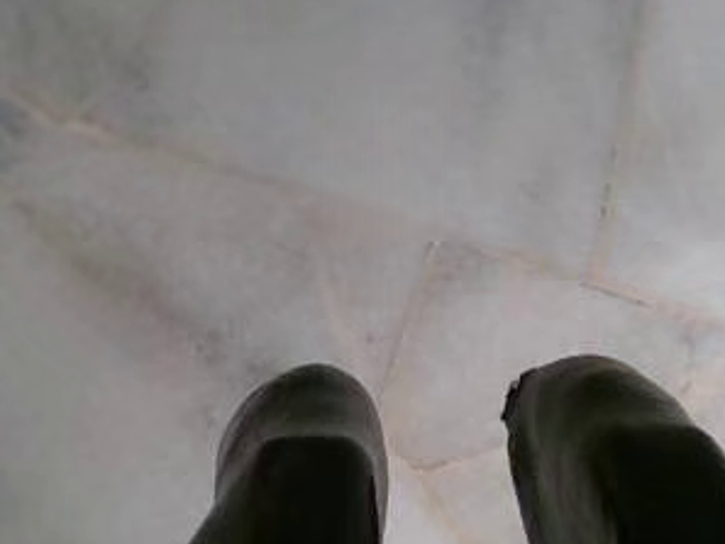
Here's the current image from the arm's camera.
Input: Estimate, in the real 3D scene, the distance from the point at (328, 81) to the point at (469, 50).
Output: about 105 mm
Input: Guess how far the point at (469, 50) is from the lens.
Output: about 734 mm
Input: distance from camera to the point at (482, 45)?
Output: about 735 mm
